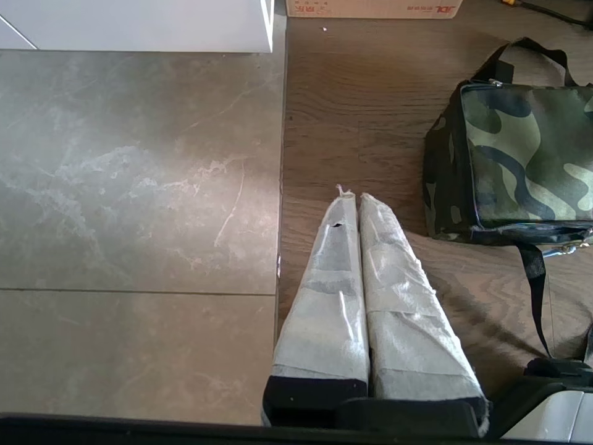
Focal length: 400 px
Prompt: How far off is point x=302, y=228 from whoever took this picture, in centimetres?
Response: 67.6 cm

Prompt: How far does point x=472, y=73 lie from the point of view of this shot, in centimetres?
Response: 71.6 cm

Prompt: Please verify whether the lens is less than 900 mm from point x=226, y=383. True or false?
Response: true

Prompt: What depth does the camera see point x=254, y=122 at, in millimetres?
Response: 720 mm

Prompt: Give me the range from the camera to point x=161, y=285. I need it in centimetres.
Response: 66.1 cm

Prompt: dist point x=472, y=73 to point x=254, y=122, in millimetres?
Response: 410 mm

